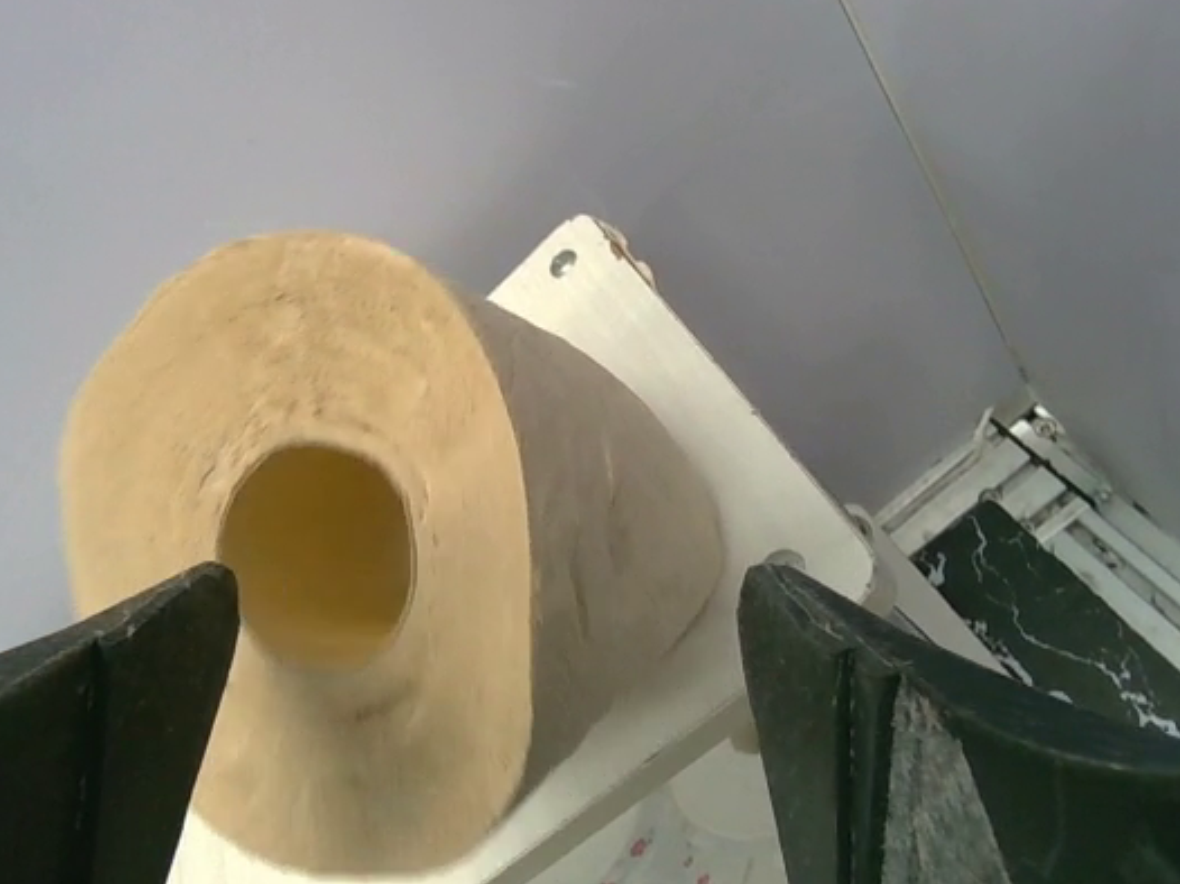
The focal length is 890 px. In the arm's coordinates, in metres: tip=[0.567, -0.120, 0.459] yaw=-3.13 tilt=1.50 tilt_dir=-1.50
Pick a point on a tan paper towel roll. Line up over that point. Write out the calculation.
Tan paper towel roll: at (467, 532)
Spot straight below the gripper: (490, 580)
Gap right in the picture ≈ -0.002 m
Gap up in the picture ≈ 0.008 m
Picture right, in the arm's axes = (cos(yaw), sin(yaw)) = (cos(-3.13), sin(-3.13)) = (-1.000, -0.012)
Picture up, in the arm's axes = (-sin(yaw), cos(yaw)) = (0.012, -1.000)
Move = gap right × picture right + gap up × picture up = -0.002 × (-1.000, -0.012) + 0.008 × (0.012, -1.000) = (0.002, -0.008) m
Goal = tip + move = (0.567, -0.120) + (0.002, -0.008) = (0.569, -0.128) m
Distance to move = √(0.002² + (-0.008)²) = 0.008 m
Lined up before moving (within 0.02 m)? 0.008 < 0.02, so yes
